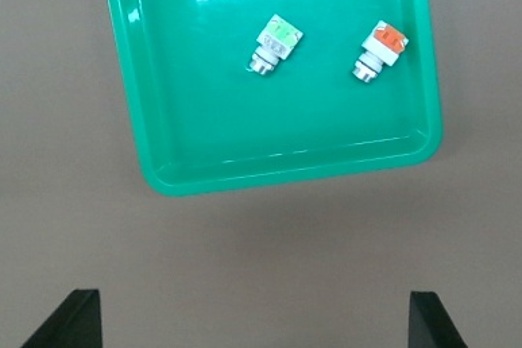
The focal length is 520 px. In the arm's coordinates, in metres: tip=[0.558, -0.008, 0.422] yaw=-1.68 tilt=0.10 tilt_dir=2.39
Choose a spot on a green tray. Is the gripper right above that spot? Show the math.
Green tray: pixel (219, 126)
Going straight down, the gripper lands at: (303, 96)
Gap right in the image ≈ -0.098 m
Gap up in the image ≈ -0.033 m
Image right, in the arm's axes = (cos(yaw), sin(yaw)) = (cos(-1.68), sin(-1.68)) = (-0.109, -0.994)
Image up, in the arm's axes = (-sin(yaw), cos(yaw)) = (0.994, -0.109)
Move = gap right × image right + gap up × image up = -0.098 × (-0.109, -0.994) + (-0.033) × (0.994, -0.109) = (-0.022, 0.101) m
New position = tip + move = (0.558, -0.008) + (-0.022, 0.101) = (0.536, 0.093) m
Length of the move = √((-0.022)² + 0.101²) = 0.103 m
Lined up (within 0.02 m)? 0.103 ≥ 0.02, so no
